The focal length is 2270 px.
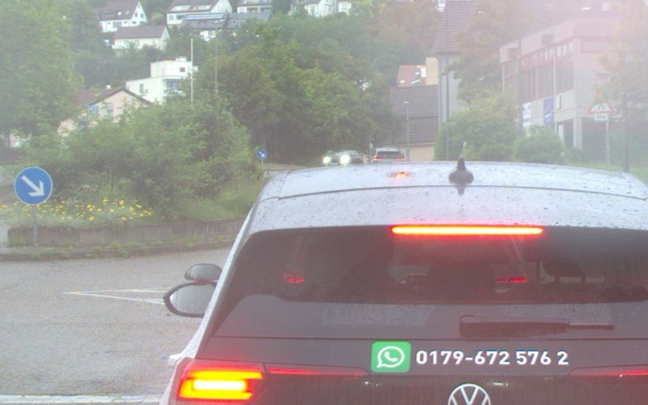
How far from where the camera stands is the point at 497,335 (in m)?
5.75

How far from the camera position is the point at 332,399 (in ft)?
19.1

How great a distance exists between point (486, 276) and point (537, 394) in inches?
12.8

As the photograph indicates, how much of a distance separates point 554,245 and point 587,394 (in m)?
0.40

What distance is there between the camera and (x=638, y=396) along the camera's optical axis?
5.81 m

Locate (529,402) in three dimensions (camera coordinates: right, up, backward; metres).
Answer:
(0.52, -0.50, -5.72)

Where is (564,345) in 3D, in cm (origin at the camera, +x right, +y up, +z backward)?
(61, -36, -579)

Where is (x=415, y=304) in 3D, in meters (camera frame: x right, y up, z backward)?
(0.23, -0.26, -5.79)

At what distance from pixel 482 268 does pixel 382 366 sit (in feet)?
1.16

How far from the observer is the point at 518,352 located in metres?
5.80

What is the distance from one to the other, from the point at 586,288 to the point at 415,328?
453mm

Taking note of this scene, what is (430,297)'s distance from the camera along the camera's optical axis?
5834mm

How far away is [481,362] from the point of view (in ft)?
19.0

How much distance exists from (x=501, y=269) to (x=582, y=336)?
10.7 inches

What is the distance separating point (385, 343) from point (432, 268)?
0.76 ft

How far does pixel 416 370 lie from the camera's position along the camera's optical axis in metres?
5.78

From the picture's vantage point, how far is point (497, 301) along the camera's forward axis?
573cm

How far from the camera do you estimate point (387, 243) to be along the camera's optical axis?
5.89m
